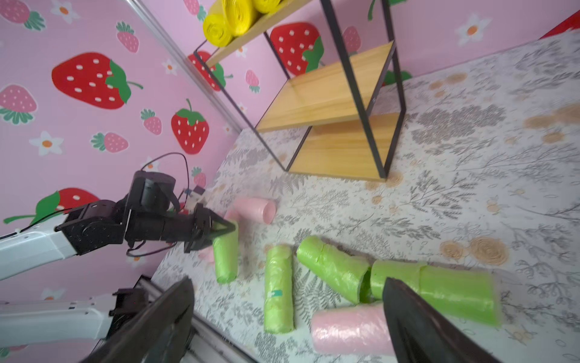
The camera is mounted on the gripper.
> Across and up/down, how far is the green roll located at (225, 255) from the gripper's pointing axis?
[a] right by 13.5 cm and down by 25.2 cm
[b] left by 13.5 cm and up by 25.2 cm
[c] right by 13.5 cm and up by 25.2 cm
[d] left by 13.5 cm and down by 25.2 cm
d
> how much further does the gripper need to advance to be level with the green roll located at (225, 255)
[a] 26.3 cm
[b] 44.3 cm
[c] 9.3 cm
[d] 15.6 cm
a
